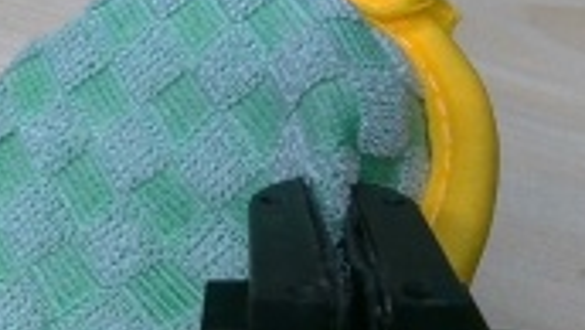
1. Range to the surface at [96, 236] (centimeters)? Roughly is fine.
12
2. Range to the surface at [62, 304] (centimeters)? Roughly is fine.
12
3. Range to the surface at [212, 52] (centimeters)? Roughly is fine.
13
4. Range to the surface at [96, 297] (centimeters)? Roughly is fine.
11
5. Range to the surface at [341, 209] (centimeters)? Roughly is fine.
11
